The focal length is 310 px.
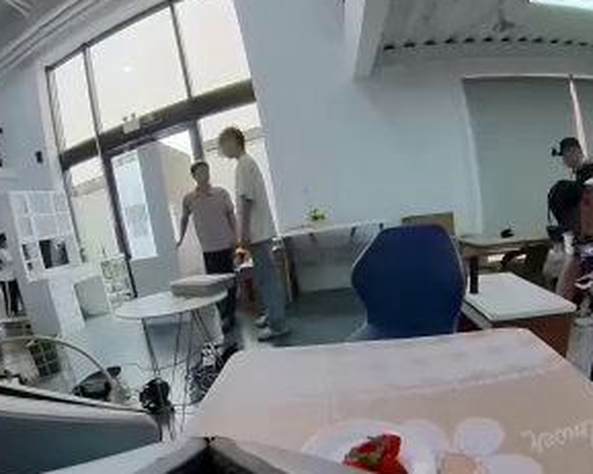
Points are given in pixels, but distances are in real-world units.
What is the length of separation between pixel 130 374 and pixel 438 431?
216.9 centimetres

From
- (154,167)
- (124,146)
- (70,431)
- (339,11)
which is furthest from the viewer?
(124,146)

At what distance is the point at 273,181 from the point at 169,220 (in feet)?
4.611

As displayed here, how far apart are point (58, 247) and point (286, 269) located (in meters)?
3.025

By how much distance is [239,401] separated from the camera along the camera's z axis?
0.468 meters

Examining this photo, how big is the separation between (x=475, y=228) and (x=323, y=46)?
2757 millimetres

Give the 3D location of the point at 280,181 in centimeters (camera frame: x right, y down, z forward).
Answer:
(-18.5, -67.2, 379.6)

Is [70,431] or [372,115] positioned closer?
[70,431]

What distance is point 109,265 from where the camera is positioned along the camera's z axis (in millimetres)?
3865

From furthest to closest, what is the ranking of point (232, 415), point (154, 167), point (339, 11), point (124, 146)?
point (124, 146), point (339, 11), point (154, 167), point (232, 415)

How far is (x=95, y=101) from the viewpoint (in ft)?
13.684

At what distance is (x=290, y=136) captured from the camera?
12.289ft

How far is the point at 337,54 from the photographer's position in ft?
11.888

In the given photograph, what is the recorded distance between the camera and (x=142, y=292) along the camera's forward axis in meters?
3.010

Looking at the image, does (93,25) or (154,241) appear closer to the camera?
(154,241)

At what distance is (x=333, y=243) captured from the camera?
365.7cm

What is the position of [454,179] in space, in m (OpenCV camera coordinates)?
(1.855, -0.691, 3.656)

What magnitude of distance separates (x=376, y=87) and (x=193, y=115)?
236.9 centimetres

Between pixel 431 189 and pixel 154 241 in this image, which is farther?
pixel 431 189

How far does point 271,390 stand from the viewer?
49.6 cm

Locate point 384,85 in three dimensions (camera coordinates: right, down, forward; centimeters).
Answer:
(108.0, -177.4, 363.2)

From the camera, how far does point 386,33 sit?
3233mm

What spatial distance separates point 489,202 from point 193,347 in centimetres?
364.9
